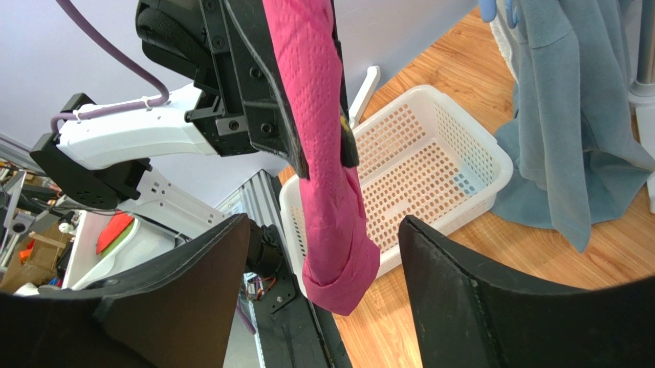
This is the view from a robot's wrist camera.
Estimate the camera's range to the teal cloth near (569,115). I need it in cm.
23.9 cm

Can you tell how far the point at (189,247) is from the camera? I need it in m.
0.105 m

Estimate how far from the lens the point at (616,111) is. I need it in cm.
28.3 cm

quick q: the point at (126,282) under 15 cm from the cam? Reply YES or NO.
YES

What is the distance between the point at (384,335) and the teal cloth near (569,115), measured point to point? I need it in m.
0.396 m

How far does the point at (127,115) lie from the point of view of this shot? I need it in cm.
35.0 cm

